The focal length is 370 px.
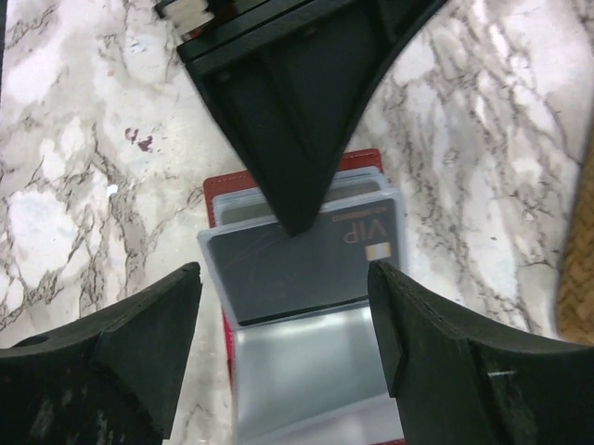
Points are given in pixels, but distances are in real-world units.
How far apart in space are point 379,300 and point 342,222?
0.132ft

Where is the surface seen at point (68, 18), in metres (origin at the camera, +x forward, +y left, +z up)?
(0.236, 0.152, 0.136)

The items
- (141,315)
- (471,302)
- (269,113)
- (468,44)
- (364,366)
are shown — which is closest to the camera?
(141,315)

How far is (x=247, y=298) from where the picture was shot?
0.584 feet

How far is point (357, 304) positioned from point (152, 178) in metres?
0.140

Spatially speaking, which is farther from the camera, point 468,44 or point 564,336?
point 468,44

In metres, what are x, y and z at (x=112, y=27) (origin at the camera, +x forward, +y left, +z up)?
(0.234, 0.122, 0.129)

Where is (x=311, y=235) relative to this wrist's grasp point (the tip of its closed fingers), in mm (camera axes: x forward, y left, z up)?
(17, -11, 15)

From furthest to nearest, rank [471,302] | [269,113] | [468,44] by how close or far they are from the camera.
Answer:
[468,44] > [471,302] > [269,113]

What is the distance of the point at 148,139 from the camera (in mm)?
221

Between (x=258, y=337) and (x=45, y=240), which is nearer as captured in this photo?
(x=258, y=337)

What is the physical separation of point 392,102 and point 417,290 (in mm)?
148

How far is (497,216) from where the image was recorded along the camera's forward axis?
0.686 ft

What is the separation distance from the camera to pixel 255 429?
0.546 ft

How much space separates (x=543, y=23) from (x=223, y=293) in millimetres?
256

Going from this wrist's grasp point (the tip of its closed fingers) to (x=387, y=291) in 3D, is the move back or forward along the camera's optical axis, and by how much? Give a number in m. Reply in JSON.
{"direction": "back", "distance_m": 0.022}

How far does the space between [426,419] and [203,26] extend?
0.390ft

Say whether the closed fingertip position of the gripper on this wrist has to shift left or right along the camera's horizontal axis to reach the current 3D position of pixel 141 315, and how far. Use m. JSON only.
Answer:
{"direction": "left", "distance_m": 0.036}

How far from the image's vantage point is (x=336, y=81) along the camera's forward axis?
12.5 centimetres

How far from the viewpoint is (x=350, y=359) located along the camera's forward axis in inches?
7.07

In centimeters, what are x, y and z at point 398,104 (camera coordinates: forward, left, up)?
(22.1, -6.0, 7.4)

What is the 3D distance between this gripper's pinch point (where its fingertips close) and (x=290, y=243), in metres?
0.021

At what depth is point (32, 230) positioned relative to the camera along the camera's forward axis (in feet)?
0.699

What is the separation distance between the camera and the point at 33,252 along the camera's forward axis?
21.1 cm

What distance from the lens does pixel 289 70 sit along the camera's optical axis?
121 millimetres

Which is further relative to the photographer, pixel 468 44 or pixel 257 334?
pixel 468 44
